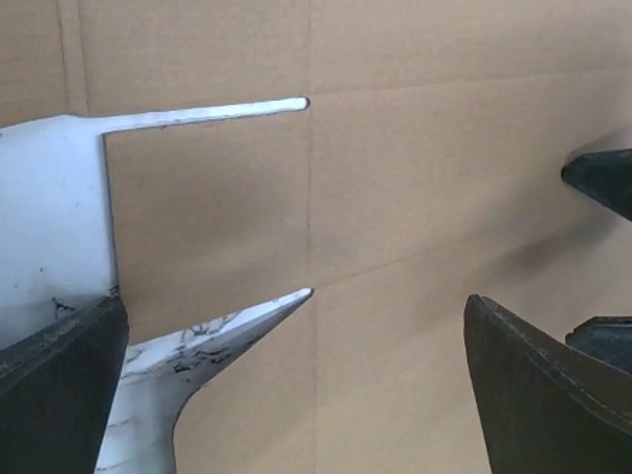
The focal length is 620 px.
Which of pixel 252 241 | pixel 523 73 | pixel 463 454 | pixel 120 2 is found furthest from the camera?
pixel 463 454

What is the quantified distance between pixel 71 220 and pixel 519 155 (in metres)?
0.173

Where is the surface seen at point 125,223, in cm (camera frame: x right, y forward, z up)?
(-4.5, 14.7, 0.3)

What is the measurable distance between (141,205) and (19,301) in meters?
0.035

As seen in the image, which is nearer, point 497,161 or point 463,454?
point 497,161

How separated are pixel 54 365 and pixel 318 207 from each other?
0.094 meters

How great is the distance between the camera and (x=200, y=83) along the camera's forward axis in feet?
0.486

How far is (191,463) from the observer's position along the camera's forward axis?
183 mm

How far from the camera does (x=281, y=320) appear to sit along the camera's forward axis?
0.620ft

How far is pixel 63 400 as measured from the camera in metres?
0.113

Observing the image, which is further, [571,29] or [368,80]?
[571,29]

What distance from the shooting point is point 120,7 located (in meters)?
0.131

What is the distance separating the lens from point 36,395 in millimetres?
102

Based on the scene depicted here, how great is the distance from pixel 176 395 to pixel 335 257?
0.063 meters

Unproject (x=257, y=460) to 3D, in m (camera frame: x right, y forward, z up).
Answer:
(-0.019, 0.202, -0.073)

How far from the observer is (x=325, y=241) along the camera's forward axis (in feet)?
0.625

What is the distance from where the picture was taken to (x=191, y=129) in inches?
5.92

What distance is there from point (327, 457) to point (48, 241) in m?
0.133

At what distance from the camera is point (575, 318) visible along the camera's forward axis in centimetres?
32.1

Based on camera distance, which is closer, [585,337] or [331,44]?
[331,44]

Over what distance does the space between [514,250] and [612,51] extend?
0.317 ft

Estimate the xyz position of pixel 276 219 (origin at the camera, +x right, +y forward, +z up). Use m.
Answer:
(-0.011, 0.175, 0.005)

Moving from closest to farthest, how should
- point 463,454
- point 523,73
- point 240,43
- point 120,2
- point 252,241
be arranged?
point 120,2 < point 240,43 < point 252,241 < point 523,73 < point 463,454
